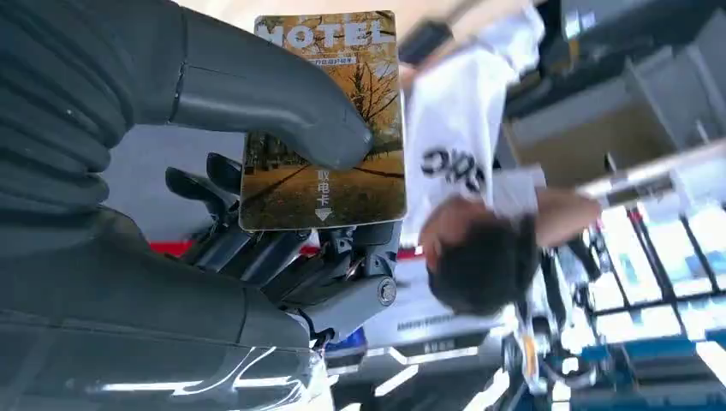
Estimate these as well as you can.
<question>Pixel x=551, y=334 is less than 340 cm from camera, true?</question>
<answer>yes</answer>
<question>Pixel x=543, y=341 is less than 300 cm from camera, true?</question>
<answer>yes</answer>
<question>Pixel x=449, y=322 is less than 970 cm from camera, true?</question>
<answer>yes</answer>
<question>Pixel x=570, y=316 is less than 90 cm from camera, true?</question>
<answer>no</answer>
<question>Say how far pixel x=551, y=334 is from pixel x=449, y=322. Give it in centimeters. Number only.</question>
<answer>564</answer>
